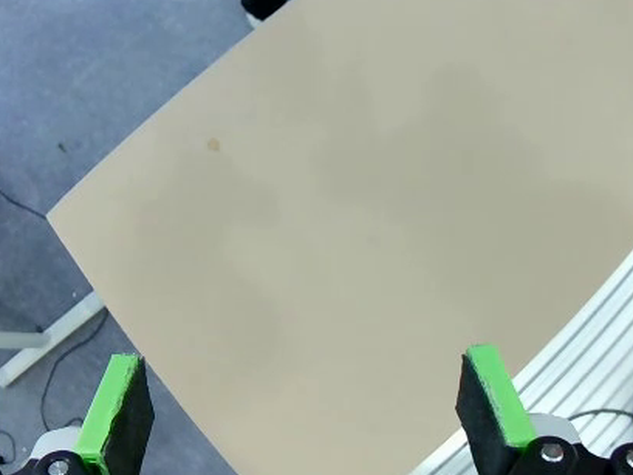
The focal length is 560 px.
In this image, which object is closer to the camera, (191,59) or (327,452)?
(327,452)

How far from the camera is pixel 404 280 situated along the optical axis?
70.4 cm

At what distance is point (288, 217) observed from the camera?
0.733 meters

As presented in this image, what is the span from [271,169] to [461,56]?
12.33 inches

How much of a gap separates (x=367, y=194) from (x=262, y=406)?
30.5 cm

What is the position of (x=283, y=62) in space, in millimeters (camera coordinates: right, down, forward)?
(-46, -249, 773)

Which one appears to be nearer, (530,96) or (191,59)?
(530,96)

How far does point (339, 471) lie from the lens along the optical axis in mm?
669

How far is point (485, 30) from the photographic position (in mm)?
753

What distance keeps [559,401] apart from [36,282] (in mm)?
1598

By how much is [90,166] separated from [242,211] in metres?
1.222

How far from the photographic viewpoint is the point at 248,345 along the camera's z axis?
709mm

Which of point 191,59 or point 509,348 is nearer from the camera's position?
point 509,348

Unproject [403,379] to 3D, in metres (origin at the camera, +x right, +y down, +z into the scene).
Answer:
(0.108, 0.178, 0.682)

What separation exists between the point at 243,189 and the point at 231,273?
113mm

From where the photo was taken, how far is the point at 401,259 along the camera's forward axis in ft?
2.325

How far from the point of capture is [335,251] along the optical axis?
0.719m

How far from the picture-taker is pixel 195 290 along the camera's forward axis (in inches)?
28.67

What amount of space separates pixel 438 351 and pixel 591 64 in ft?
1.541

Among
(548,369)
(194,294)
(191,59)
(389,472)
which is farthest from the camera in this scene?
(191,59)

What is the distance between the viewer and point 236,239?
28.89 inches

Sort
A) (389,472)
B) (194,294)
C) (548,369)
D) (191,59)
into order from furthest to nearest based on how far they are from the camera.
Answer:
(191,59), (548,369), (194,294), (389,472)

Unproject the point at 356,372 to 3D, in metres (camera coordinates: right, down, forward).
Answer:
(0.051, 0.169, 0.690)
